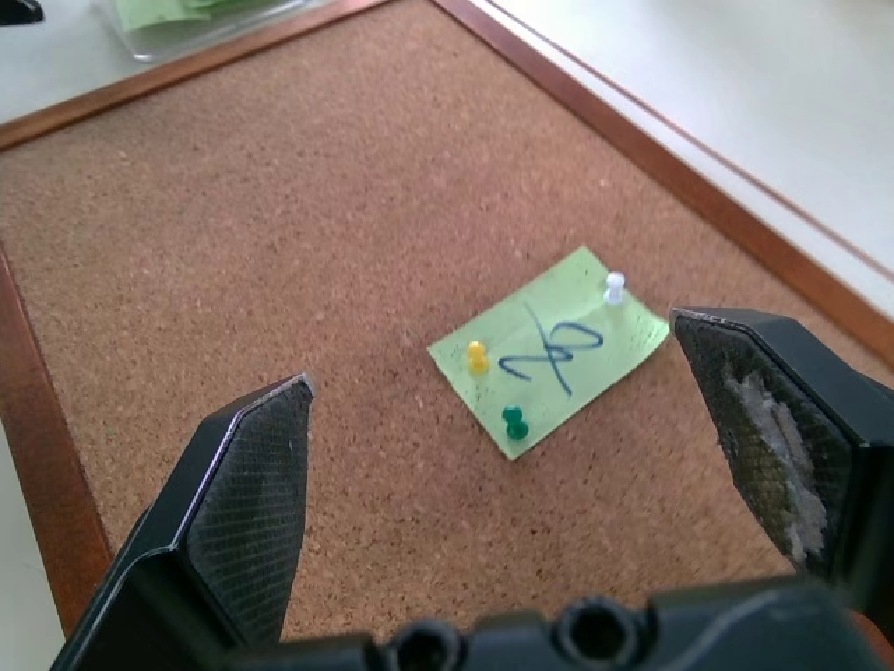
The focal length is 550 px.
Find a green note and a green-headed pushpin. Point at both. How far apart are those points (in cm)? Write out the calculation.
Green note: at (560, 320), depth ≈ 21.5 cm
Green-headed pushpin: at (517, 427), depth ≈ 19.1 cm
Gap in the image plane ≈ 4.2 cm
Depth gap = 21.5 − 19.1 = 2.4 cm
Total distance = √(gap in the image plane² + depth gap²) = √(4.2² + 2.4²) = 4.8 cm
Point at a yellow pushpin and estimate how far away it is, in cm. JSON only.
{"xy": [477, 350], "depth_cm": 20.5}
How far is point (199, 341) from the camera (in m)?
0.21
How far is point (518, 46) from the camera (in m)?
0.31
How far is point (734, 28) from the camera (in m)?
0.35
